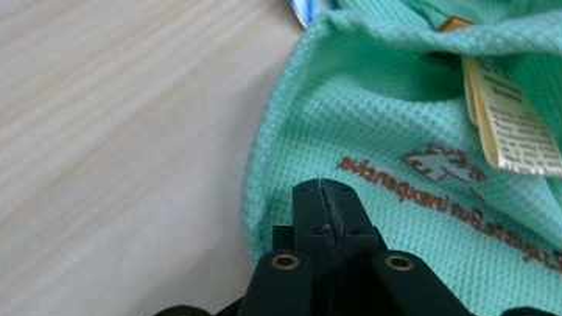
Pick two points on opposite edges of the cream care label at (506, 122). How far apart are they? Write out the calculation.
Physical size: about 3.7 cm
Endpoints: (474, 58), (533, 175)
Size in the image = sqrt((533 - 474)^2 + (175 - 58)^2) = 131 px
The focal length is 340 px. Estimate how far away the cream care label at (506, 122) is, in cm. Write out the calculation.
Distance from the camera = focal length * physical size / size in the image = 340 * 3.7 / 131 = 9.6 cm
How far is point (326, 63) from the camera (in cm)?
10.0
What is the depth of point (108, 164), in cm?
11.3
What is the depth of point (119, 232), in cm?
10.7
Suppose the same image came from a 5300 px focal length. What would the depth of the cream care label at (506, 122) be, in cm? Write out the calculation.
Distance from the camera = focal length * physical size / size in the image = 5300 * 3.7 / 131 = 149.7 cm
